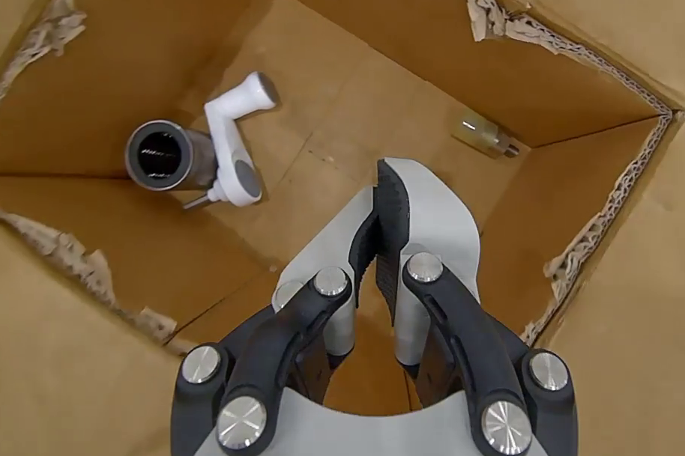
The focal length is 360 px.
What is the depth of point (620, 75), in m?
0.163
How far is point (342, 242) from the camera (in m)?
0.102
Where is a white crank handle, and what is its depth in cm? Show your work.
Location: (231, 143)
Edge pixels: (224, 200), (246, 77)
Span in pixels = sqrt((246 - 224)^2 + (200 - 77)^2) = 125 px
Actual span: about 10.6 cm
Distance from the camera = focal length * actual span / span in pixels = 360 * 10.6 / 125 = 30.5 cm
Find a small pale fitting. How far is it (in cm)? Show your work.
Location: (483, 135)
Edge pixels: (456, 120), (517, 155)
Span in pixels = sqrt((517 - 456)^2 + (155 - 120)^2) = 70 px
Actual span: about 6.3 cm
Distance from the camera = focal length * actual span / span in pixels = 360 * 6.3 / 70 = 32.4 cm
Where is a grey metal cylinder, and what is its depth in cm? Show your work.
Location: (162, 162)
Edge pixels: (171, 121), (171, 190)
Span in pixels = 190 - 121 = 69 px
Actual span: about 5.0 cm
Distance from the camera = focal length * actual span / span in pixels = 360 * 5.0 / 69 = 26.1 cm
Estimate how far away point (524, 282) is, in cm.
20.4
